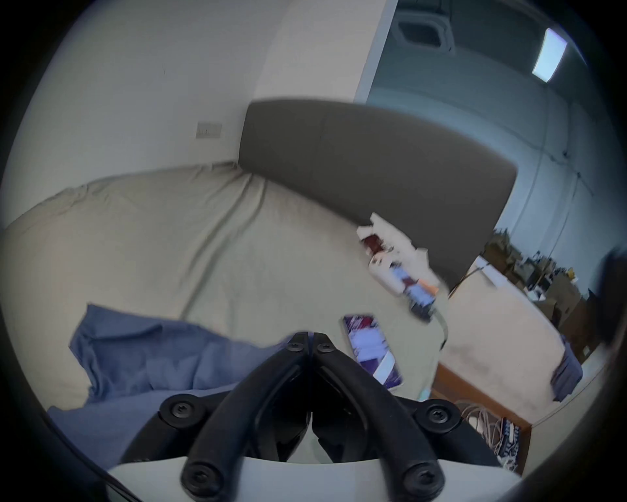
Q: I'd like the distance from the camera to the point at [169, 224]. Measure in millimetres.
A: 422 millimetres
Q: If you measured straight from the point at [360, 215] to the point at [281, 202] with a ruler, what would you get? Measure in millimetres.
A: 325 millimetres
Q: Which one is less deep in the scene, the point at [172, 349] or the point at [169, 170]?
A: the point at [172, 349]
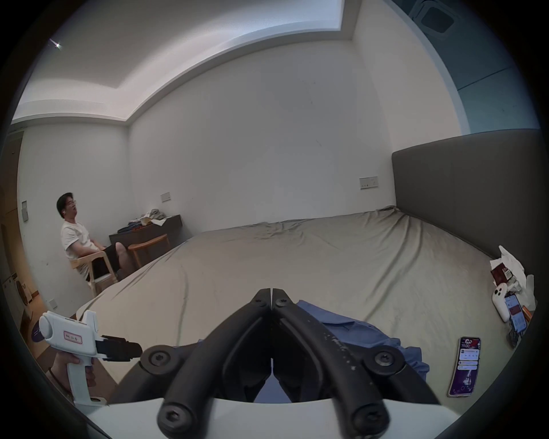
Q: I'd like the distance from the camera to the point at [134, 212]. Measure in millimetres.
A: 1845 millimetres
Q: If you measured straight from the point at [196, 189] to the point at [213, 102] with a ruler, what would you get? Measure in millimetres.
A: 943 millimetres
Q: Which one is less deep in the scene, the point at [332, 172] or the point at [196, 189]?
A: the point at [332, 172]
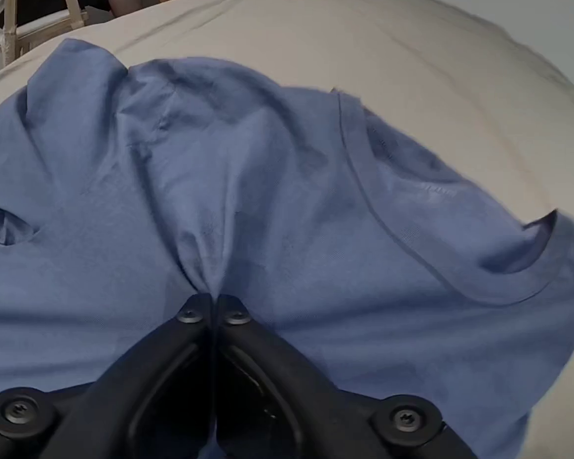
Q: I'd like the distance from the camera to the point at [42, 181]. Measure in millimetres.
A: 130 millimetres
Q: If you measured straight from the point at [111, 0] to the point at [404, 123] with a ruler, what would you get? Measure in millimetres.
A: 1065 millimetres
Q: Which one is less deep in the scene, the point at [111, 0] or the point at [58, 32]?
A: the point at [58, 32]
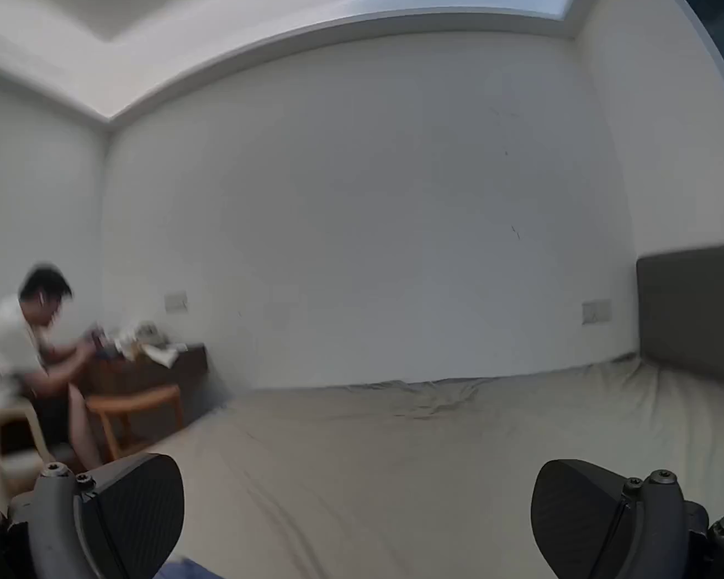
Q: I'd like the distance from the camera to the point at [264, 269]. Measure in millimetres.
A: 1499 millimetres
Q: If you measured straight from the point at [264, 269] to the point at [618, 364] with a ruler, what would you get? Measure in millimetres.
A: 1761 millimetres
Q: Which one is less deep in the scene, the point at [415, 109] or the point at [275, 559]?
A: the point at [275, 559]
